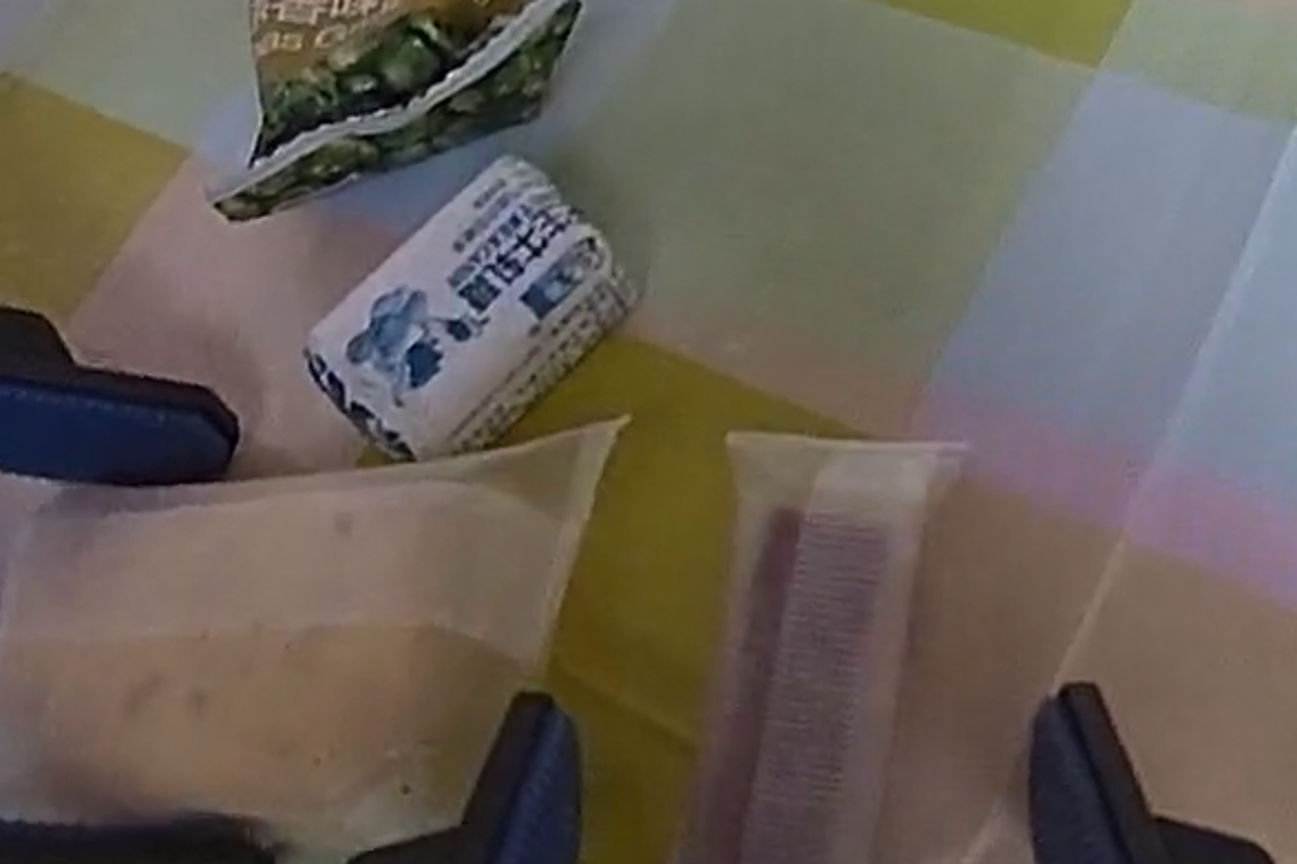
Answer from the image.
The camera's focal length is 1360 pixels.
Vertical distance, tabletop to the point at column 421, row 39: 2.2 centimetres.
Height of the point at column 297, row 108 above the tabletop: 2.0 centimetres.
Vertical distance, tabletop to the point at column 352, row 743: 1.6 centimetres.
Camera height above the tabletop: 13.1 centimetres.
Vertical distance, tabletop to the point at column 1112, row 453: 0.0 centimetres.
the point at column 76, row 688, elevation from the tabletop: 1.6 centimetres.
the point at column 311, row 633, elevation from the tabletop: 1.7 centimetres.
